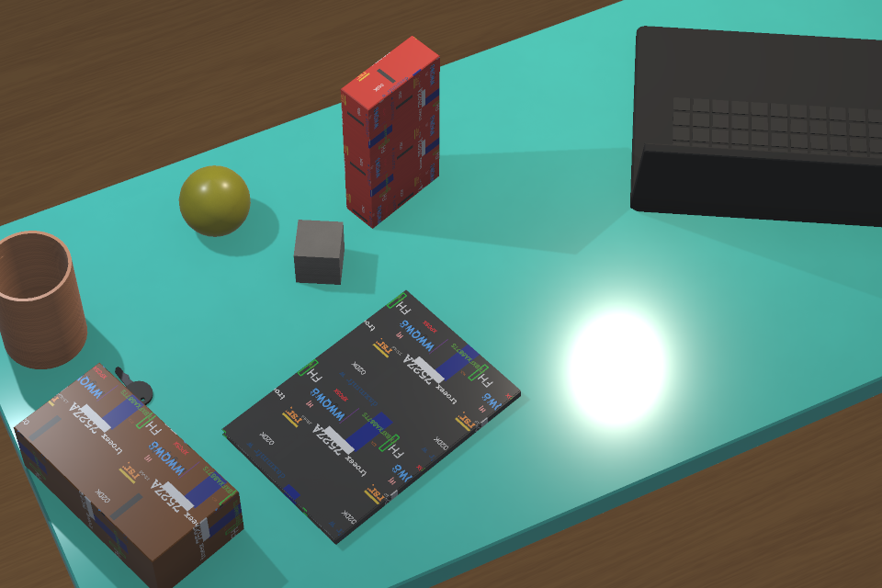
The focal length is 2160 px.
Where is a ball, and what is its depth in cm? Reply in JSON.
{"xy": [214, 200], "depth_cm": 198.6}
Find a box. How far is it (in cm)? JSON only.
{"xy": [130, 479], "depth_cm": 180.9}
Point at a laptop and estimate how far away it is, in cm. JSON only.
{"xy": [761, 114], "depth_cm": 211.0}
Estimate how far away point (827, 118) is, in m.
2.108
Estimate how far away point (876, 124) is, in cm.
210.4
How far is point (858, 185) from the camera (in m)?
1.902
